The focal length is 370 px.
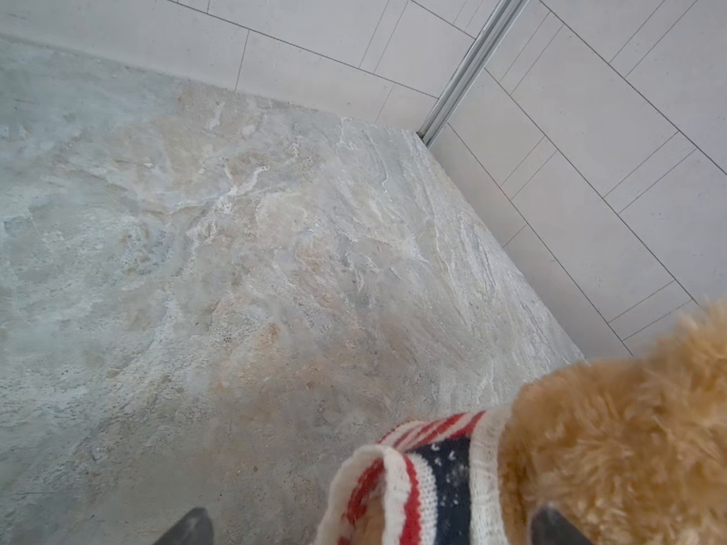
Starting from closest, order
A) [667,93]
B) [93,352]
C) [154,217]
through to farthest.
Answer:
1. [93,352]
2. [154,217]
3. [667,93]

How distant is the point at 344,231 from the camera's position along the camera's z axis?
19.85 inches

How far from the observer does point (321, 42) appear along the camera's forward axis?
0.658 metres

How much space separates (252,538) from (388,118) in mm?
765

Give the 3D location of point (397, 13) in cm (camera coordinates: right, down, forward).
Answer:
(5.9, -41.4, 68.9)

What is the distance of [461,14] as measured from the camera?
750 mm

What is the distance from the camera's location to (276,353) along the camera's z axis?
1.120 ft

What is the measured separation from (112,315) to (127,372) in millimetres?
48

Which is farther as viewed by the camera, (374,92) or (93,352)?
(374,92)

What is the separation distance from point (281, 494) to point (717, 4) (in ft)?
2.695

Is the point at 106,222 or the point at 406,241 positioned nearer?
the point at 106,222

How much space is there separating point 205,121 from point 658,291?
29.06 inches

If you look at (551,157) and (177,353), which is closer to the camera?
(177,353)

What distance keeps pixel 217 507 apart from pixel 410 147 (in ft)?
2.301

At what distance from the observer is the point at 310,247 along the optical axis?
45.1cm

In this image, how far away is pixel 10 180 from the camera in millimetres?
319

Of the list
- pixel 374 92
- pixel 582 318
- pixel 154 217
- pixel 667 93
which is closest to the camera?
pixel 154 217

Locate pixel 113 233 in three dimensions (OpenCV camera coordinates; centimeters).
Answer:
(-21.8, -3.0, 33.4)

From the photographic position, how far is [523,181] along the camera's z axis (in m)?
0.770

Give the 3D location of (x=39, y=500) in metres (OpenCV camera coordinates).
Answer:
(-0.185, 0.122, 0.205)

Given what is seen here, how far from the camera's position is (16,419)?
22.3 centimetres

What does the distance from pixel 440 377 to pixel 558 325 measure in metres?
0.354

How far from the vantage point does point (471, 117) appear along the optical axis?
0.842 m
